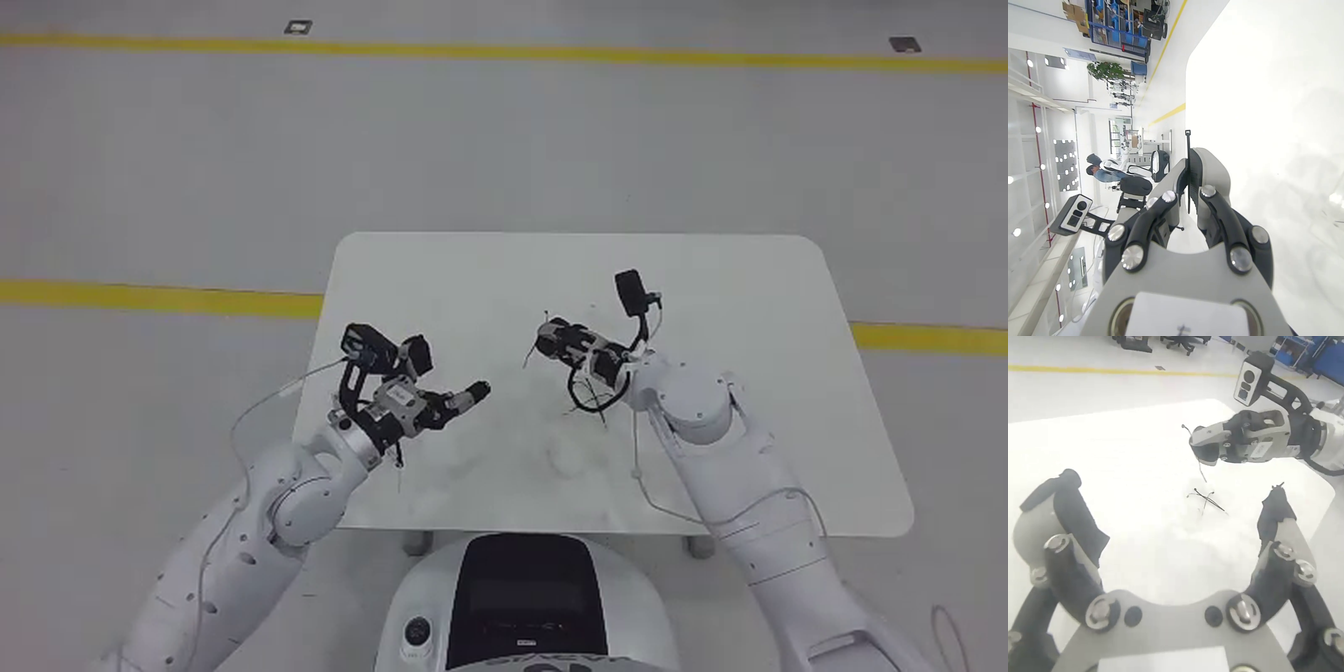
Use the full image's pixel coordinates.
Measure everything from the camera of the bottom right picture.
depth of the spot at pixel (1107, 551) ... 31.3 cm
sensor-to-spot at pixel (1097, 446) distance ... 43.1 cm
nearer item, the spot at pixel (1180, 501) vs the spot at pixel (1141, 340) ... the spot at pixel (1180, 501)
the spot at pixel (1163, 367) camera range ... 247.5 cm
depth reading for the spot at pixel (1172, 347) ... 313.1 cm
the spot at pixel (1134, 620) distance from viewpoint ... 6.6 cm
